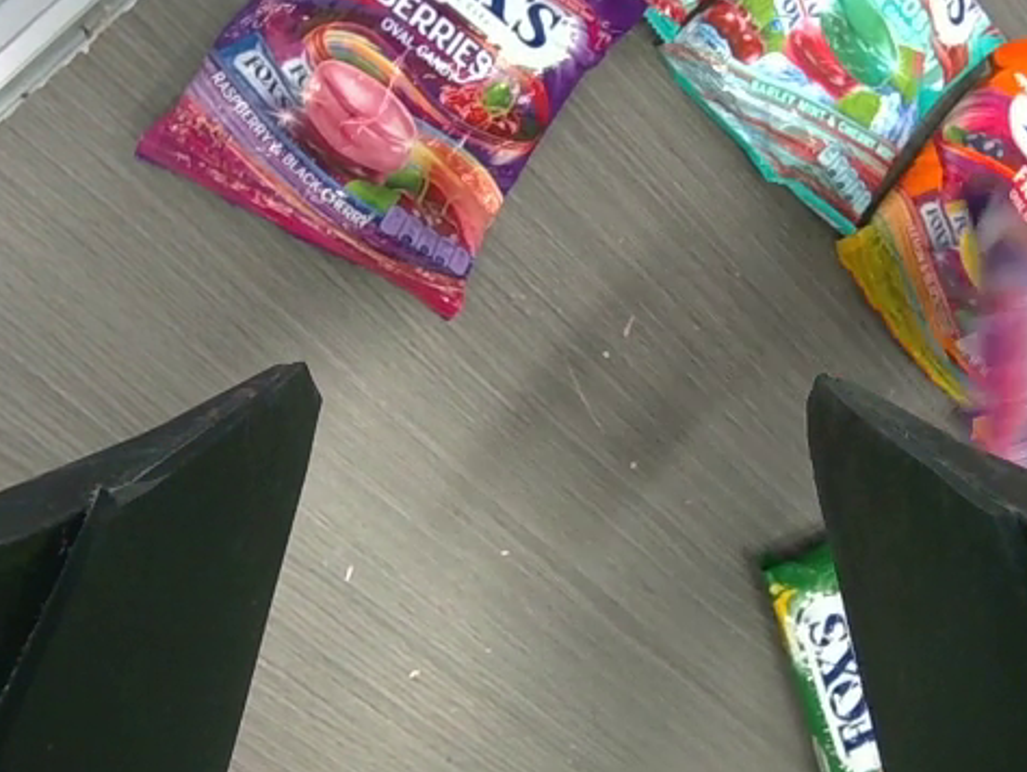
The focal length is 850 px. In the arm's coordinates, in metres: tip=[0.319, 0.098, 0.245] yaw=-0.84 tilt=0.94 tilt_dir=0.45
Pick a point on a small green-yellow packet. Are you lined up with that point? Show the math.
Small green-yellow packet: pixel (826, 679)
Spot straight below the gripper: (372, 329)
Gap right in the picture: about 0.221 m
Gap up in the picture: about -0.173 m
Picture right, in the arm's axes = (cos(yaw), sin(yaw)) = (cos(-0.84), sin(-0.84)) = (0.667, -0.745)
Picture up, in the arm's axes = (-sin(yaw), cos(yaw)) = (0.745, 0.667)
Move = gap right * picture right + gap up * picture up = 0.221 * (0.667, -0.745) + (-0.173) * (0.745, 0.667) = (0.019, -0.280) m
Goal = tip + move = (0.319, 0.098) + (0.019, -0.280) = (0.338, -0.182) m
Distance to move = sqrt(0.019^2 + (-0.280)^2) = 0.281 m
Lined up (within 0.02 m)? 0.281 >= 0.02, so no
